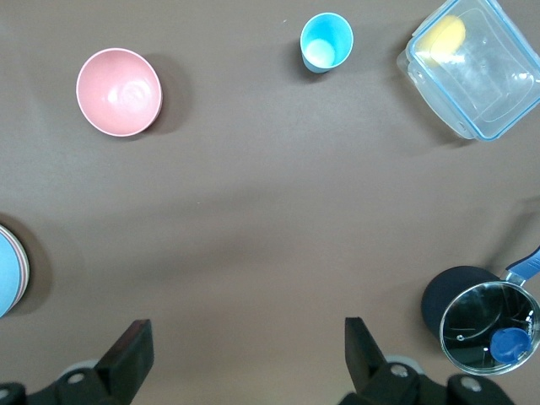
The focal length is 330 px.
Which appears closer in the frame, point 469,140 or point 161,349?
point 469,140

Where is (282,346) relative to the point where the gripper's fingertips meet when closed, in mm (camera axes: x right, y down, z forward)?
(31, 222, 479)

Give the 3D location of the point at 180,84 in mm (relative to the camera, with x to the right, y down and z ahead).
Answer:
(-159, -205, 560)

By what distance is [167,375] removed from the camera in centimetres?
65.8

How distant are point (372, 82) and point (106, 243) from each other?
0.562m

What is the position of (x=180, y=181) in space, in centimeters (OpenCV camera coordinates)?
(-16.5, -4.0, 59.0)

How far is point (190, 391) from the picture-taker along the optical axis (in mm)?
664

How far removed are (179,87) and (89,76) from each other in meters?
0.140

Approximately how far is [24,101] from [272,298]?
0.570 m

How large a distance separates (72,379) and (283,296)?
0.543 metres

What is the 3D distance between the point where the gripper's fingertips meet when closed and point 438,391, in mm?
89

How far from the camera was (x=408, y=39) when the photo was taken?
54.2 centimetres

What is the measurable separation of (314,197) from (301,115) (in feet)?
0.483

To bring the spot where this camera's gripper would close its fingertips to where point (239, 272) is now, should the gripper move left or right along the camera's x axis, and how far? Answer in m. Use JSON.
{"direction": "left", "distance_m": 0.051}

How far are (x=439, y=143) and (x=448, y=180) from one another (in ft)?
0.231

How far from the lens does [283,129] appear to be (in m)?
0.571

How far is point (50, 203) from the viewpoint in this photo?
601 millimetres

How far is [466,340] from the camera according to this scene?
59.5 cm

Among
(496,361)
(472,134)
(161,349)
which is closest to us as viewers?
(472,134)

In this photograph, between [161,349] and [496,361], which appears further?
[161,349]

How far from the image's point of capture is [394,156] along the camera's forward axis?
0.576 metres

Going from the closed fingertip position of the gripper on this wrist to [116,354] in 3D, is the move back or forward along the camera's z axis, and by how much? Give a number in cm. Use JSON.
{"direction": "back", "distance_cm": 4.7}

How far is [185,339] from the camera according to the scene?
2.111 ft

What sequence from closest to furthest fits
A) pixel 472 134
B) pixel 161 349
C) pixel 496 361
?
pixel 472 134
pixel 496 361
pixel 161 349

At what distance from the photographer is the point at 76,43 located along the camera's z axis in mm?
551

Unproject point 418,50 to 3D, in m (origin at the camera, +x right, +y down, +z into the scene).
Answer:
(0.223, -0.234, 0.492)

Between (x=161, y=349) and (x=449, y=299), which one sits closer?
(x=449, y=299)
